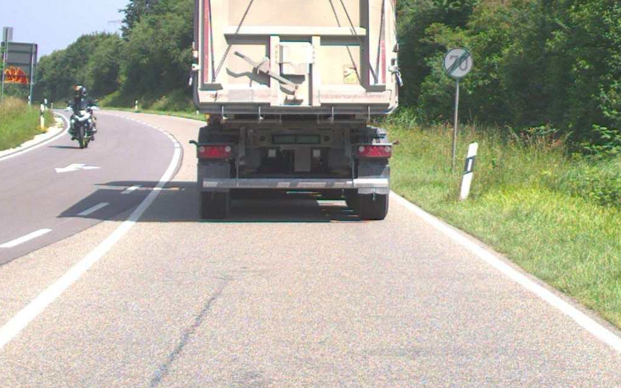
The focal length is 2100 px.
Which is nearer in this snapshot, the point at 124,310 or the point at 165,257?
the point at 124,310

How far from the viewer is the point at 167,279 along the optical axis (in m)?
18.3

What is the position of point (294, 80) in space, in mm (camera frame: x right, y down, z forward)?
(-191, -1358, 25365)

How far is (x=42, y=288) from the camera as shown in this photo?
1749 centimetres

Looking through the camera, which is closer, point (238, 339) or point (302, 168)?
point (238, 339)

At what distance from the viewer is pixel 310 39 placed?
83.8ft

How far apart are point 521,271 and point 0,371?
27.1 feet

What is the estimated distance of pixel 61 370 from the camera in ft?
39.9

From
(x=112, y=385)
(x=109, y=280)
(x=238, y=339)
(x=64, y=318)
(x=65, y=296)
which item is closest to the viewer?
(x=112, y=385)

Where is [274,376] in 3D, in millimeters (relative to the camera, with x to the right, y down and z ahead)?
(-201, 1022, 11945)

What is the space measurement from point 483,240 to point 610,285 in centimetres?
680

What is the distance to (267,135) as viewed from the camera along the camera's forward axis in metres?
26.1

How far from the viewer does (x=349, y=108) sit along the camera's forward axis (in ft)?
83.1

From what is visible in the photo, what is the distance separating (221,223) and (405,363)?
46.6 ft

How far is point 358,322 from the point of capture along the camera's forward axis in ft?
48.9

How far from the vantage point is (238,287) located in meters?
17.7

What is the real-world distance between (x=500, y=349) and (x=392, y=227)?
42.9ft

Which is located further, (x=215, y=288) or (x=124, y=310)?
(x=215, y=288)

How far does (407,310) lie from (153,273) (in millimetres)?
3955

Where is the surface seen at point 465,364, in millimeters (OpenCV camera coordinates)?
(930, 1015, 12649)

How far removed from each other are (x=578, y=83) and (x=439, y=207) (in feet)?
60.6

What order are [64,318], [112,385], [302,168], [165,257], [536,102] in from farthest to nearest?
[536,102] → [302,168] → [165,257] → [64,318] → [112,385]

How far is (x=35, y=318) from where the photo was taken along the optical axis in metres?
14.9
